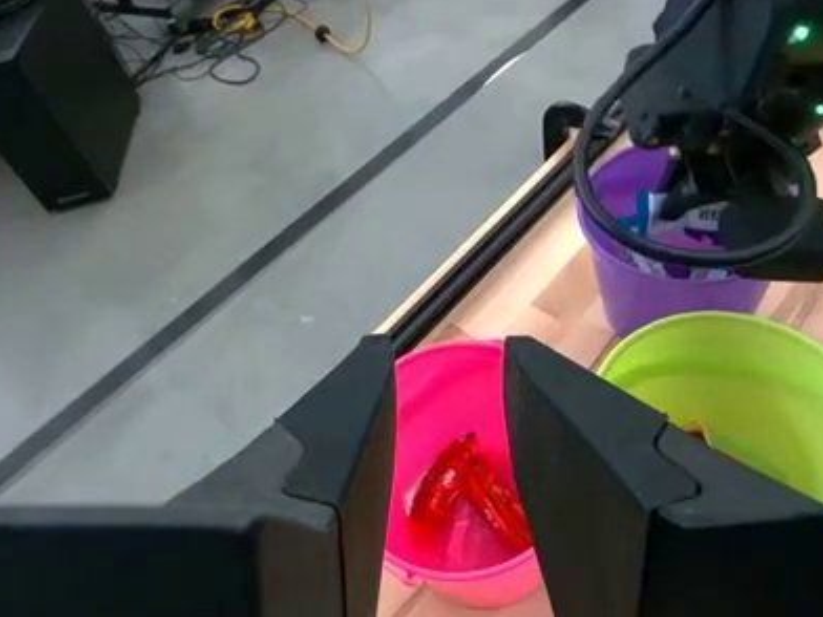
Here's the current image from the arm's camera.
the pink cup at pixel x=450, y=374 depth value: 0.453 meters.
the pink cup at pixel x=450, y=374 vertical misalignment, end effector frame: Down by 0.180 meters.
